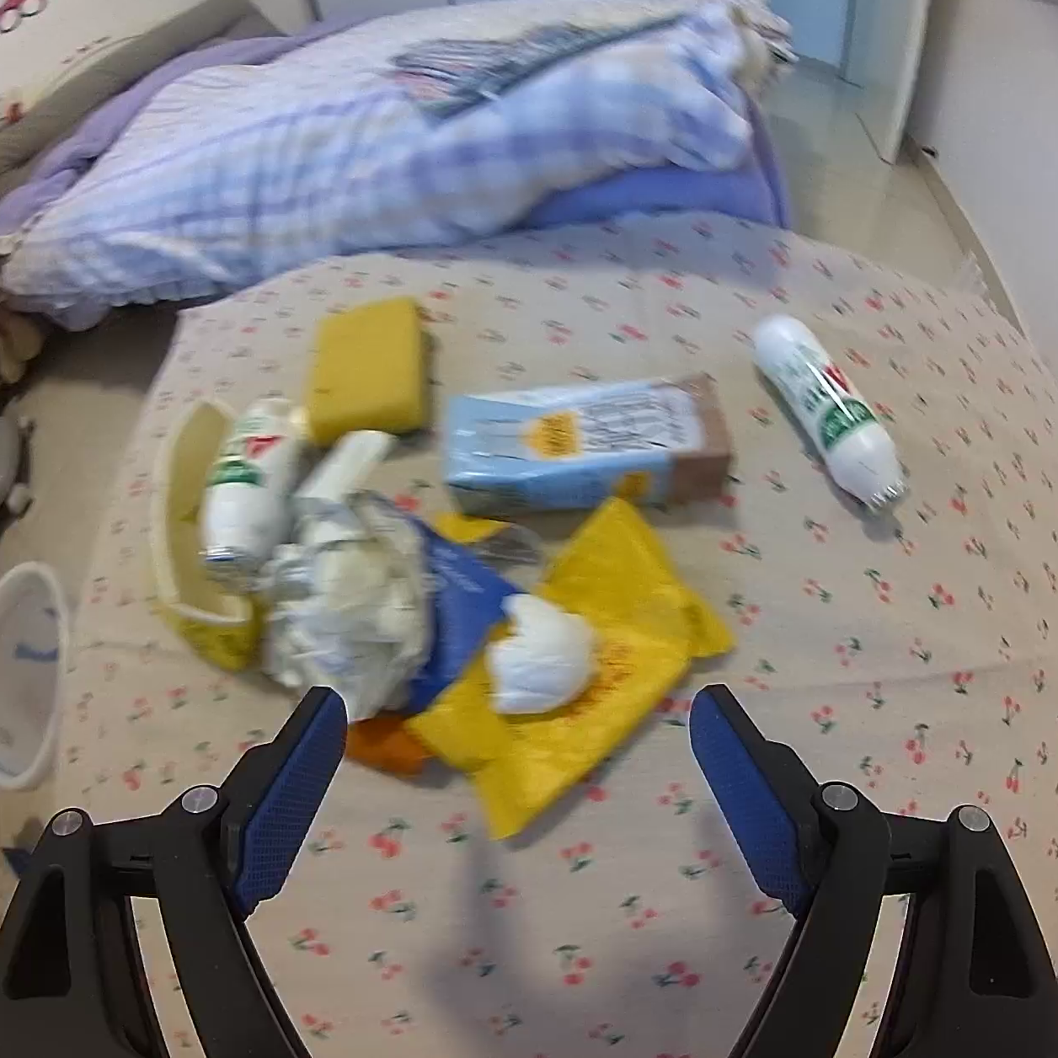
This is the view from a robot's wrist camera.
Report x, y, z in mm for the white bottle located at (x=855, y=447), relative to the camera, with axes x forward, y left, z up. 201, -154, 50
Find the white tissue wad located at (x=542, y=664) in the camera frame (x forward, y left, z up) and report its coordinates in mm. 172, -7, -36
